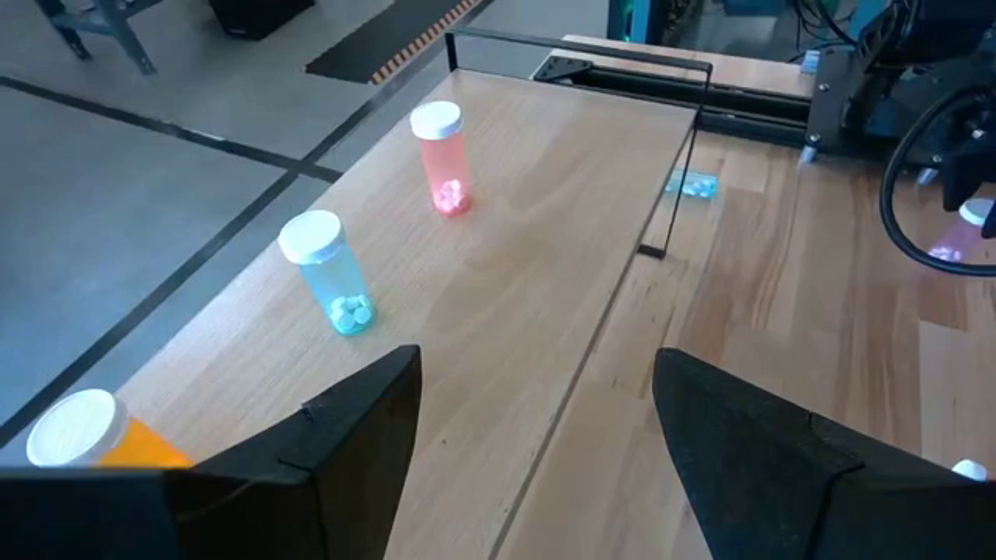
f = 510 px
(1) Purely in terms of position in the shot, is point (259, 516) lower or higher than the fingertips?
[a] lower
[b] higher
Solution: [a] lower
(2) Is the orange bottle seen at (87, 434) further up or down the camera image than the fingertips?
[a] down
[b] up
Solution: [a] down
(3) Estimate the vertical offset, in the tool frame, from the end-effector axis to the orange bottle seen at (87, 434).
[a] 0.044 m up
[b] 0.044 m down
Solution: [b] 0.044 m down
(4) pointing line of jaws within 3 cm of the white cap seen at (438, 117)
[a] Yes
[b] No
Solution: [b] No
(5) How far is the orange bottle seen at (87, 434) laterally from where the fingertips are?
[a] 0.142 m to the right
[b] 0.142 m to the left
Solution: [b] 0.142 m to the left
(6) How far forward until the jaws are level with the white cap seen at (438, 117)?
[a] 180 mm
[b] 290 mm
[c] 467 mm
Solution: [a] 180 mm
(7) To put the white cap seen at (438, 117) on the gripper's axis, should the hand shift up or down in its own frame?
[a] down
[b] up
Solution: [b] up
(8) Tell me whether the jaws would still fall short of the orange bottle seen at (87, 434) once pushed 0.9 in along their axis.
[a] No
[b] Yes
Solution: [b] Yes
